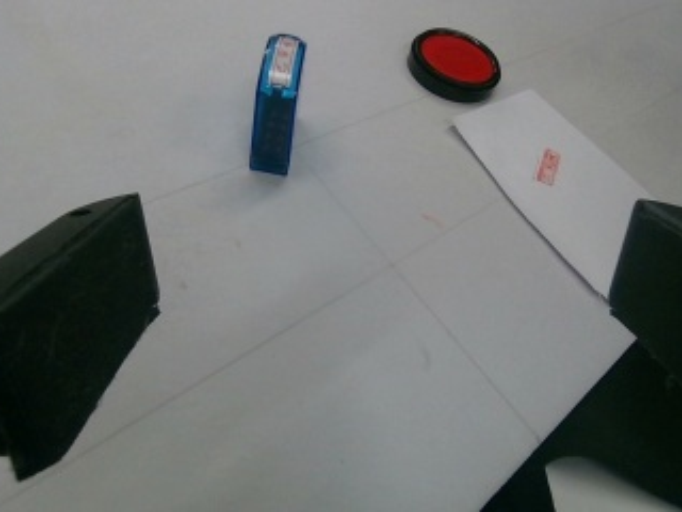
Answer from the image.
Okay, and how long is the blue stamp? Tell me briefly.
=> About 6.8 cm, I think.
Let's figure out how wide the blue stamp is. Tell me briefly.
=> 1.8 cm or so.
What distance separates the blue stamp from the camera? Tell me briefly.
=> Looks like 21.7 cm.
